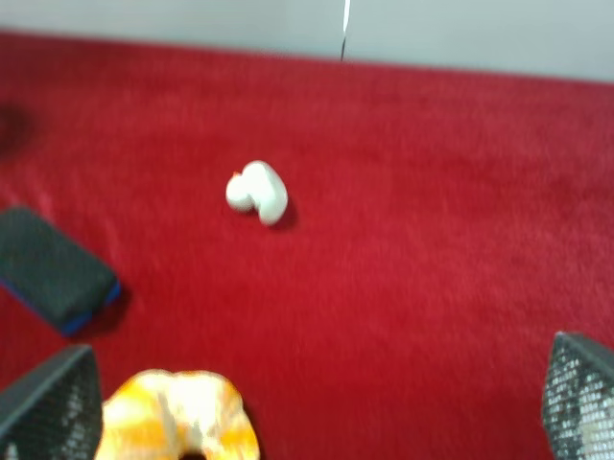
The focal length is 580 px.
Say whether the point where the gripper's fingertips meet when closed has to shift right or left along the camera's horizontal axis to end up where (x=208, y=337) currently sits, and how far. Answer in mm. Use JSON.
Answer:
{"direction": "left", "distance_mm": 75}

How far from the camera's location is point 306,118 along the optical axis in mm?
588

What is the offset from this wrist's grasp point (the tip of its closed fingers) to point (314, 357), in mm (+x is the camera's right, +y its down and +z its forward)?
(1, 61, 296)

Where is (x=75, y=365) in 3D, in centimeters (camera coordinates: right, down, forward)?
(-4.3, 2.5, 10.9)

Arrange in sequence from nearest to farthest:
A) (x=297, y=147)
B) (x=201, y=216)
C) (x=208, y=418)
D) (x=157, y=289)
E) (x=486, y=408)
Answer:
1. (x=208, y=418)
2. (x=486, y=408)
3. (x=157, y=289)
4. (x=201, y=216)
5. (x=297, y=147)

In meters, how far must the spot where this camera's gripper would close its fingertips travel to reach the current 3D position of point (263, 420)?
0.283

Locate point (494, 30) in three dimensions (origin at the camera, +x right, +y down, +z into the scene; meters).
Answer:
(0.200, -0.217, 0.637)

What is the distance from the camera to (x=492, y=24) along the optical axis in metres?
0.633

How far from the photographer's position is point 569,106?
62.5 cm

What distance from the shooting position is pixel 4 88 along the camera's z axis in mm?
589

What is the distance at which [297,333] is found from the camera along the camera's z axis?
42.8cm

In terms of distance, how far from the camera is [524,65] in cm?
66.9

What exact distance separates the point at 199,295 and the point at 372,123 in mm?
260

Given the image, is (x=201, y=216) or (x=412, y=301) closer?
(x=412, y=301)

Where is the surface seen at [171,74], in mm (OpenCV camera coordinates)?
(-146, -166, 622)

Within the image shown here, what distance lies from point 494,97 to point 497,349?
31.0 centimetres

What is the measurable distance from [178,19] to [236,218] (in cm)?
28.5

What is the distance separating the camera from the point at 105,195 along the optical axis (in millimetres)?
503

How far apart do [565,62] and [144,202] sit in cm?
48.7

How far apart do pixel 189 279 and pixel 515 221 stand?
28.3 cm

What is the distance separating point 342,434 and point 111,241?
23.6cm

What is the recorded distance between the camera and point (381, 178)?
0.538 metres

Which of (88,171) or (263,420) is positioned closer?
(263,420)

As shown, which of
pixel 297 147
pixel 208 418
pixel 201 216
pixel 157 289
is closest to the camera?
pixel 208 418

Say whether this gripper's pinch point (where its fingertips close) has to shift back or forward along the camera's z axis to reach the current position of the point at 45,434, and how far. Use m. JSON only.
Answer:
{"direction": "back", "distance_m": 0.023}

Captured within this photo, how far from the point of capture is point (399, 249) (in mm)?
484
